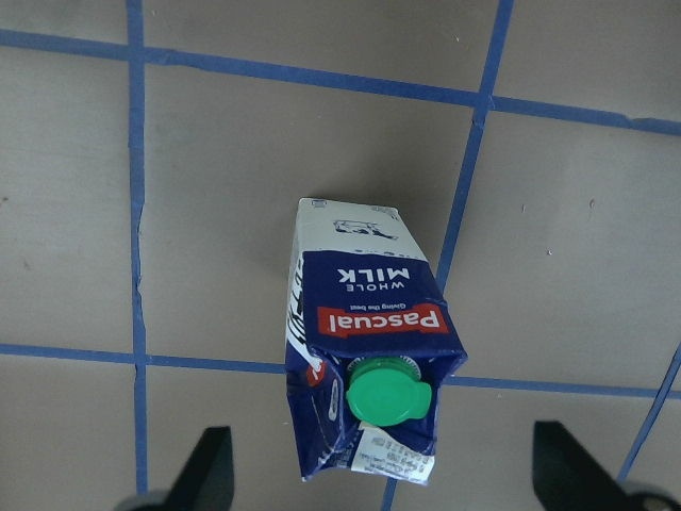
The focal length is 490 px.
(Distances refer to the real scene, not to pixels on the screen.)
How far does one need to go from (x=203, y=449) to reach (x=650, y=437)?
516 millimetres

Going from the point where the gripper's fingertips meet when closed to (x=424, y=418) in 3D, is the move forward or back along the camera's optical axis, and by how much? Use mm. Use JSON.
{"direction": "forward", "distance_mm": 54}

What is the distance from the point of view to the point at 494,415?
46.5 centimetres

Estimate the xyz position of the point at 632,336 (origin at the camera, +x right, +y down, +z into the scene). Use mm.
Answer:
(259, 73, 441)

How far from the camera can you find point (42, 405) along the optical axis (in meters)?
0.426

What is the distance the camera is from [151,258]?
380mm

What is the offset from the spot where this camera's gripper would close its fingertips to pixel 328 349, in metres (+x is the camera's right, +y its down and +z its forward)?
(-0.018, -0.018, 0.046)

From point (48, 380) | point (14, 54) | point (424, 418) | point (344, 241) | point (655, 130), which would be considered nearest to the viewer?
point (424, 418)

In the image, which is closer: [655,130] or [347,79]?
[347,79]

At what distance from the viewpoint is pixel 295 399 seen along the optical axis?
0.247 meters

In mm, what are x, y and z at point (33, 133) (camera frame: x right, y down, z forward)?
(-212, -84, 339)

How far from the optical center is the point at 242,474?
472 mm

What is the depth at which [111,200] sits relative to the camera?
14.20 inches

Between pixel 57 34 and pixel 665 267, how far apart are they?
490 mm

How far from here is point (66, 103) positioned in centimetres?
33.3

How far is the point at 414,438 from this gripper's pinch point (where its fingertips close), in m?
0.062

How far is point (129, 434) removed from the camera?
1.459ft

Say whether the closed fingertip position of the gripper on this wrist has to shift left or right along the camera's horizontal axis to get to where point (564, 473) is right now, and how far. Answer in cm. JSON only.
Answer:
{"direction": "right", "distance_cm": 4.4}

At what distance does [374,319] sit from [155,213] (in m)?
0.216

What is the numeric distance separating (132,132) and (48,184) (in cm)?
7.4

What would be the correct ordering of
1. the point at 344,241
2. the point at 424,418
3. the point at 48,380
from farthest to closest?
1. the point at 48,380
2. the point at 344,241
3. the point at 424,418

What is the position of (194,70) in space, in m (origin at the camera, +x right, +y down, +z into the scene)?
(-0.099, -0.123, 0.330)

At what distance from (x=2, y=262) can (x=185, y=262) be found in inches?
5.37

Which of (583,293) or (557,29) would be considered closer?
(557,29)

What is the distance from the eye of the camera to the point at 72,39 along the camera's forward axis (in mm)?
318

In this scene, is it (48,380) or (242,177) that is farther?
(48,380)

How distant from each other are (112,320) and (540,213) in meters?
0.351
